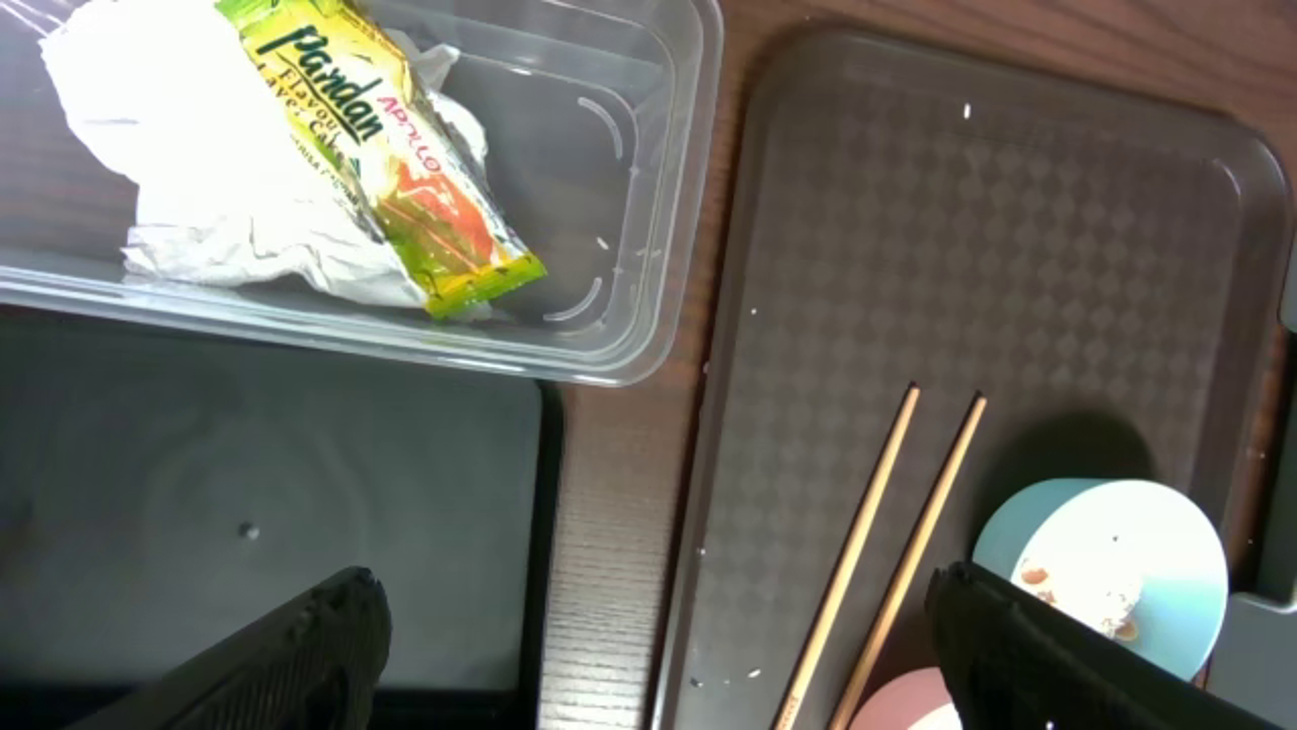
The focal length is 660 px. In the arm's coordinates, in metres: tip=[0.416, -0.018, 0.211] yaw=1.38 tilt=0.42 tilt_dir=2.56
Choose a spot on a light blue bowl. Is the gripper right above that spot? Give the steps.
Light blue bowl: at (1131, 509)
Going straight down, the gripper lands at: (572, 408)
Error right in the picture ≈ 0.278 m
Error up in the picture ≈ -0.050 m
Picture right, in the arm's axes = (cos(yaw), sin(yaw)) = (cos(1.38), sin(1.38)) = (0.190, 0.982)
Picture up, in the arm's axes = (-sin(yaw), cos(yaw)) = (-0.982, 0.190)
Move = error right × picture right + error up × picture up = 0.278 × (0.190, 0.982) + (-0.050) × (-0.982, 0.190) = (0.102, 0.263) m
New position = tip + move = (0.416, -0.018) + (0.102, 0.263) = (0.518, 0.245) m
Distance to move = √(0.102² + 0.263²) = 0.282 m
Lined up (within 0.02 m)? 0.282 ≥ 0.02, so no
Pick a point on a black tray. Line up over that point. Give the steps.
Black tray: at (1010, 226)
Going straight down, the gripper lands at: (572, 408)
Error right in the picture ≈ 0.219 m
Error up in the picture ≈ 0.092 m
Picture right, in the arm's axes = (cos(yaw), sin(yaw)) = (cos(1.38), sin(1.38)) = (0.190, 0.982)
Picture up, in the arm's axes = (-sin(yaw), cos(yaw)) = (-0.982, 0.190)
Move = error right × picture right + error up × picture up = 0.219 × (0.190, 0.982) + 0.092 × (-0.982, 0.190) = (-0.049, 0.233) m
New position = tip + move = (0.416, -0.018) + (-0.049, 0.233) = (0.367, 0.215) m
Distance to move = √((-0.049)² + 0.233²) = 0.238 m
Lined up before the move (within 0.02 m)? 0.238 ≥ 0.02, so no
